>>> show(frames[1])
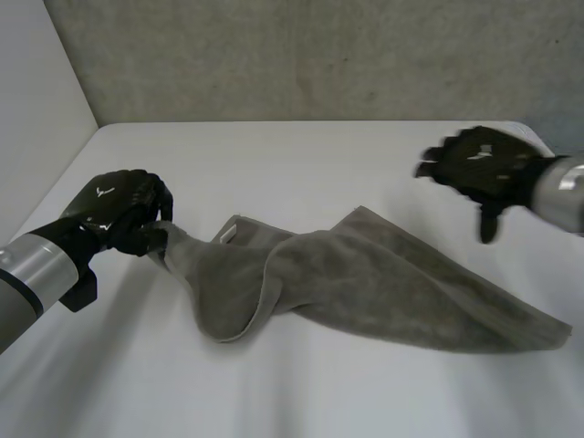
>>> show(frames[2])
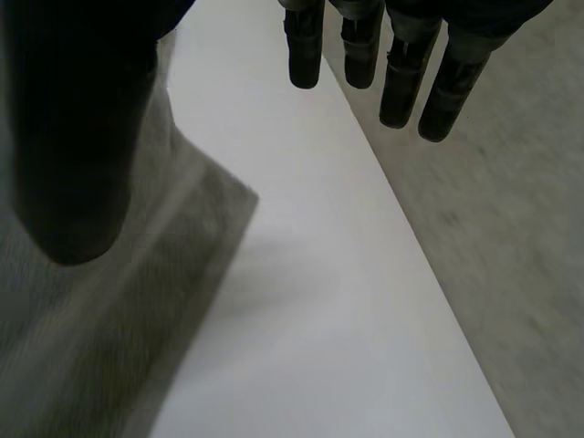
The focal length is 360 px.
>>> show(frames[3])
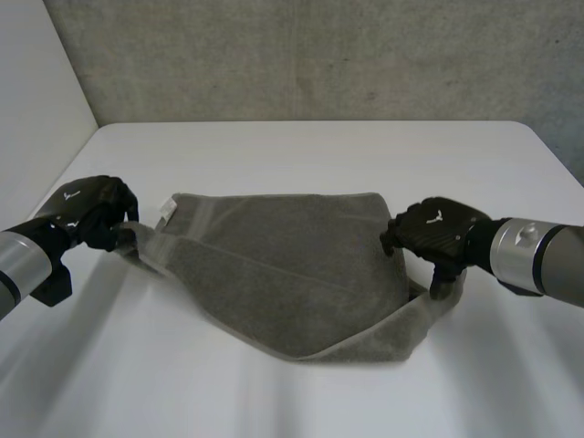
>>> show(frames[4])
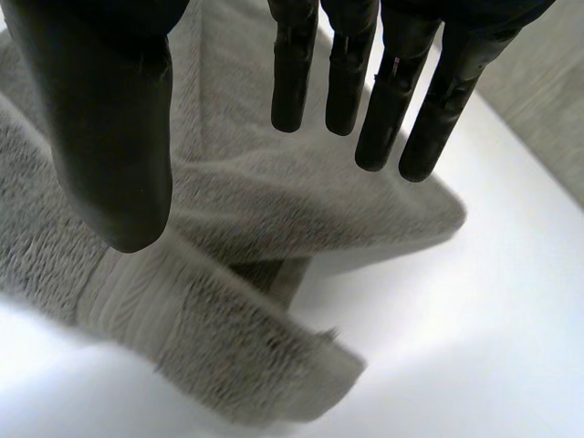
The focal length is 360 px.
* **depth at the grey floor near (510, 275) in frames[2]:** 56.6 centimeters.
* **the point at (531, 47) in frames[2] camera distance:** 54.0 centimeters.
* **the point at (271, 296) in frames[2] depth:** 40.5 centimeters.
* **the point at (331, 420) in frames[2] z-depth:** 37.7 centimeters.
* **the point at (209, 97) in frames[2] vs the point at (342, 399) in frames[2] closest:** The point at (342, 399) in frames[2].
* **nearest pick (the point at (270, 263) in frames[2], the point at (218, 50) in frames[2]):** The point at (270, 263) in frames[2].
